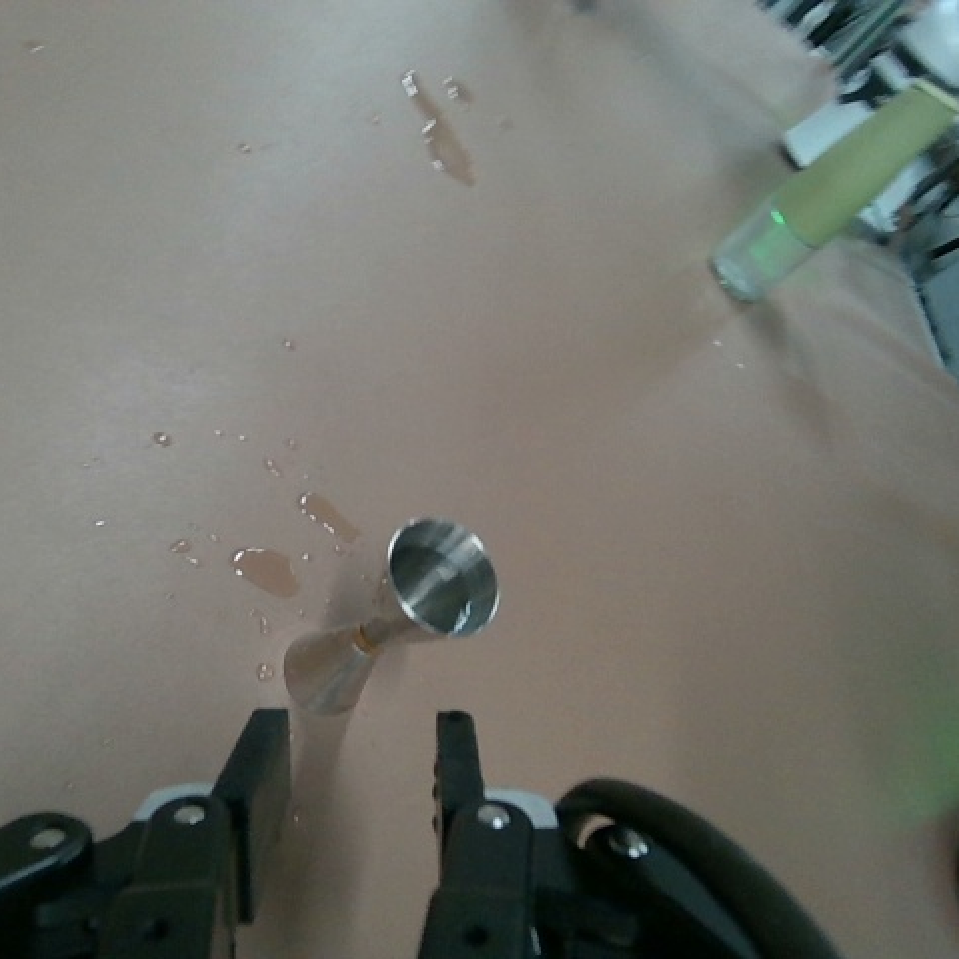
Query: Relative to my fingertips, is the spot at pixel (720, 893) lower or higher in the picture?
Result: In the picture, the spot at pixel (720, 893) appears lower than the fingertips.
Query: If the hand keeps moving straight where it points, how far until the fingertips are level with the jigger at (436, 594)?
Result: Looks like 13.9cm.
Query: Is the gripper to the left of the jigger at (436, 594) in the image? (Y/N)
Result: Y
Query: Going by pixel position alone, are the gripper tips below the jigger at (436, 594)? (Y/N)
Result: Y.
